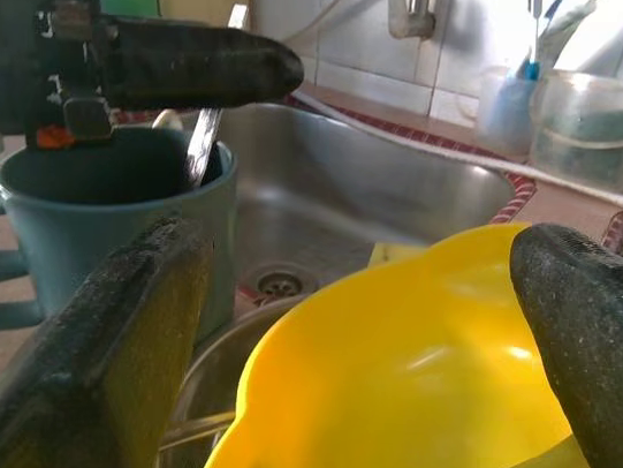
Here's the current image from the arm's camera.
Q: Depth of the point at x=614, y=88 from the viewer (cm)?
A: roughly 35.4cm
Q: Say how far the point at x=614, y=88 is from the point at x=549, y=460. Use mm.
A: roughly 372mm
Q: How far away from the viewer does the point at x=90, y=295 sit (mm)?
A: roughly 66mm
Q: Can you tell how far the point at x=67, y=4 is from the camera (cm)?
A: roughly 13.5cm
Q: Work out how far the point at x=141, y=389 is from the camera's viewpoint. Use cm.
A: roughly 6.7cm
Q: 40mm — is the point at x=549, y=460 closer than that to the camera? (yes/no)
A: no
